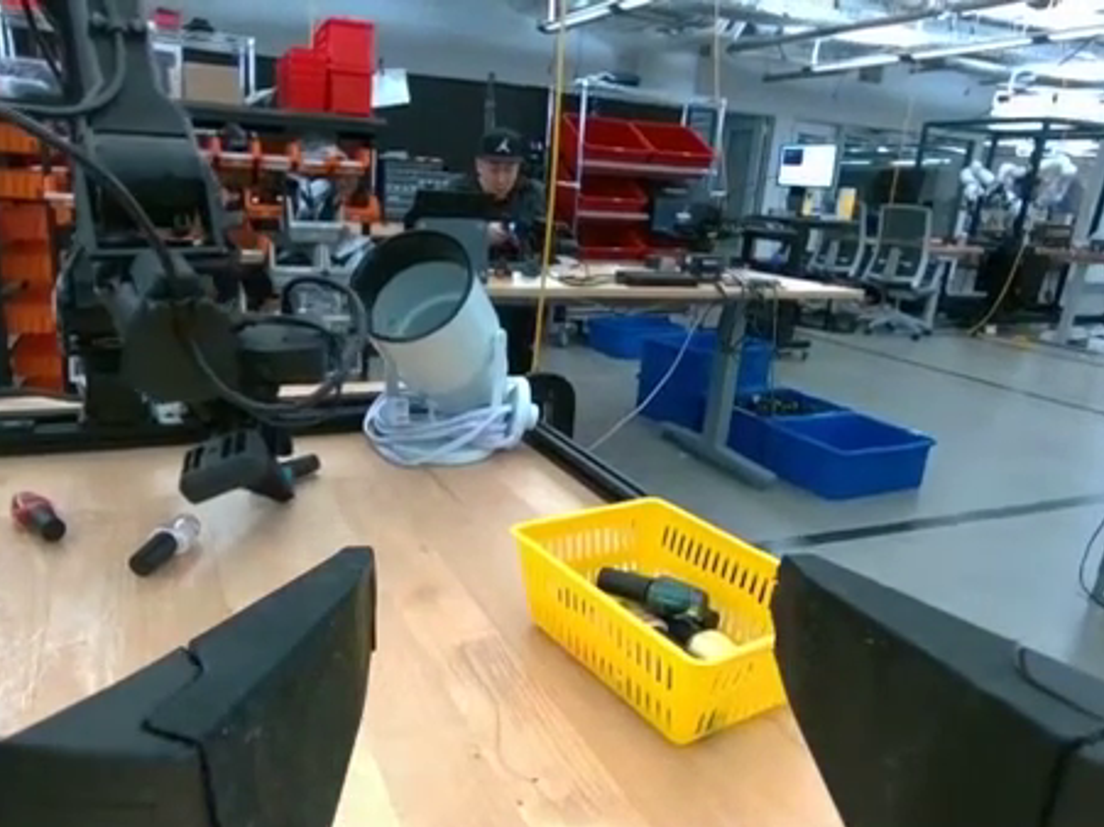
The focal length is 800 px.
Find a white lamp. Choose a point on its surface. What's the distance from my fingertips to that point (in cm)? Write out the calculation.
Where the fingertips would meet: at (568, 579), depth ≈ 10.9 cm
White lamp: at (451, 412), depth ≈ 70.3 cm
Ahead = object depth − fingertip depth = 70.3 − 10.9 = 59.4 cm
Right of the fingertips ≈ -4.6 cm
Down from the fingertips ≈ -4.7 cm
Distance = √(ahead² + right² + down²) = √(59.4² + (-4.6)² + (-4.7)²) = 59.8 cm
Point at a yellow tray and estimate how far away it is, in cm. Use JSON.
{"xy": [696, 696], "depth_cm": 34.4}
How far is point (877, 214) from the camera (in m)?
5.223
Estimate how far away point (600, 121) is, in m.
4.592
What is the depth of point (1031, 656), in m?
0.073
